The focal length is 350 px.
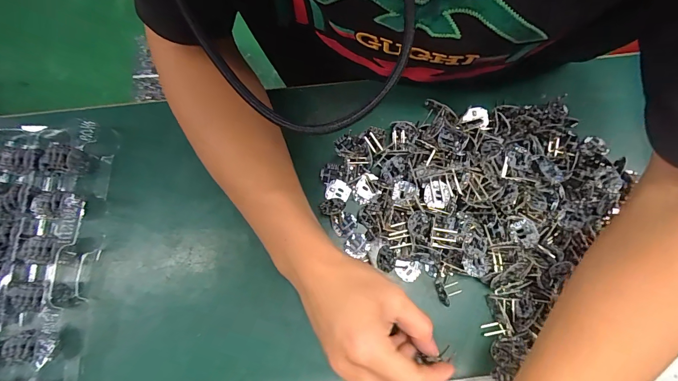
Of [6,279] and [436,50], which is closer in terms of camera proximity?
[436,50]

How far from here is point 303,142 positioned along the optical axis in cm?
35.2

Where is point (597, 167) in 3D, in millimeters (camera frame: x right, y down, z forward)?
(243, -22, 334)

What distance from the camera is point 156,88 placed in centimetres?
105.3

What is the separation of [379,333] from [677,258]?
0.184 meters

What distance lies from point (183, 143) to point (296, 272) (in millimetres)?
185

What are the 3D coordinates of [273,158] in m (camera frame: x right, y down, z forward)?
(-0.056, -0.027, 0.301)

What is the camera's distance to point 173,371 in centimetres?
31.3

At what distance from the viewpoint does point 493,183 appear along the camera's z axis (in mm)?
324

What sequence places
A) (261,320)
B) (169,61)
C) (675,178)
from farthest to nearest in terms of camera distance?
(261,320) → (169,61) → (675,178)

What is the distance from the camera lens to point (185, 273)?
332mm

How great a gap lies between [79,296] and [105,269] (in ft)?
0.097

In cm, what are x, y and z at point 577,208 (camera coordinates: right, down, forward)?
(21.7, 1.6, 32.3)

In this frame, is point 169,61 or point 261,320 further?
point 261,320

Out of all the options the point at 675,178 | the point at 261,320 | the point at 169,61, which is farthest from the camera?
the point at 261,320

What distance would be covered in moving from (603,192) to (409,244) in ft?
0.608

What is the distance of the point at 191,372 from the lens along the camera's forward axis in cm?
31.4

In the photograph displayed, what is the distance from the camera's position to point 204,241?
338mm

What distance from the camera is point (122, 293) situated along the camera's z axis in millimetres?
327

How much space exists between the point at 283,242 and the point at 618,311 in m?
0.227

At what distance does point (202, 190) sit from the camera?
13.74 inches

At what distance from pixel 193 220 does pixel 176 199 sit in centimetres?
2.7

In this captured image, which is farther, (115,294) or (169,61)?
(115,294)
